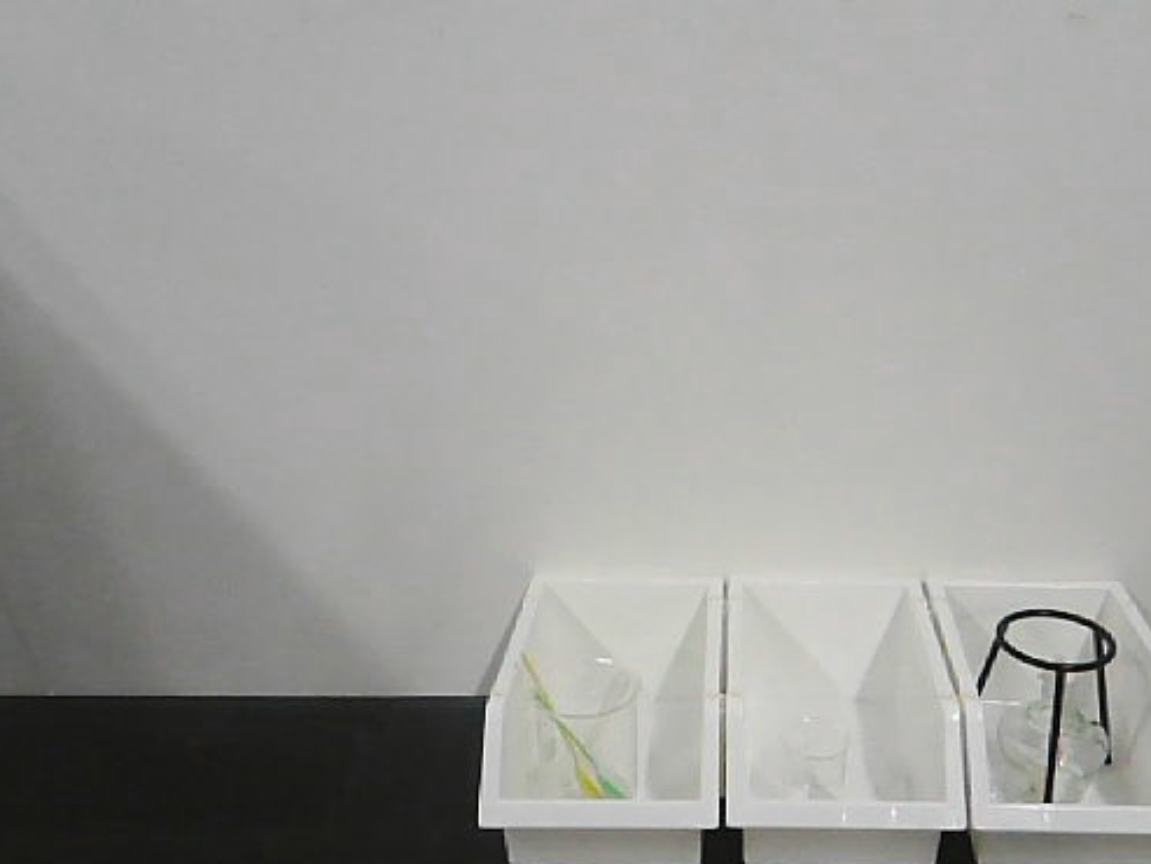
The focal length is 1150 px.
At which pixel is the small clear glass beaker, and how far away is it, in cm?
(811, 760), 86.7 cm
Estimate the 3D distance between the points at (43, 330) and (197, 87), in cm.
21.8
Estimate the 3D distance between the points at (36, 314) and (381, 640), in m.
0.346
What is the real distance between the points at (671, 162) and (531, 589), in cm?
34.5
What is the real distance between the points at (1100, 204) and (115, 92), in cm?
67.8
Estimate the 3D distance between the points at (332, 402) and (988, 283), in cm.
49.3
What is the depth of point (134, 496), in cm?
89.7
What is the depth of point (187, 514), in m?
0.909
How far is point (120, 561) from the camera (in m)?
0.924
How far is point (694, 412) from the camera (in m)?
0.869
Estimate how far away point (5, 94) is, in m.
0.772
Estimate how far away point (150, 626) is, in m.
0.946
